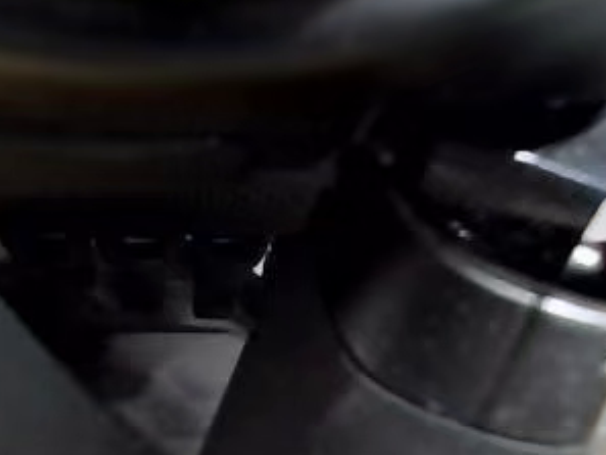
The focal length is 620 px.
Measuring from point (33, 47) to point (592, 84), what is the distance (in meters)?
0.048

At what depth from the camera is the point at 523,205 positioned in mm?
62

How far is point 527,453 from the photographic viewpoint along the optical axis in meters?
0.060

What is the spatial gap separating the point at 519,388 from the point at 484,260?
12 mm

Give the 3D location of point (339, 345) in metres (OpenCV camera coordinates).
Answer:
(0.004, 0.012, 0.063)

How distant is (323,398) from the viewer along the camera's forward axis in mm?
63

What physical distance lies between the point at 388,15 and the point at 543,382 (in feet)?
0.112

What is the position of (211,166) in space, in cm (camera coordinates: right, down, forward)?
(-0.9, -0.6, 6.3)

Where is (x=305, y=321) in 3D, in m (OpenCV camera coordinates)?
(0.000, 0.010, 0.065)

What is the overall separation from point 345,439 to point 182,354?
3.5 cm

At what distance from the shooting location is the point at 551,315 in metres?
0.058

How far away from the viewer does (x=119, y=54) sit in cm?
5.2

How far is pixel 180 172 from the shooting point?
63 mm

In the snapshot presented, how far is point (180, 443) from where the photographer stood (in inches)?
3.13

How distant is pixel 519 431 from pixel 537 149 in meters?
0.026

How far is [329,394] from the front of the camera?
63 millimetres

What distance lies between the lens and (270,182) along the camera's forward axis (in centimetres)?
6.7
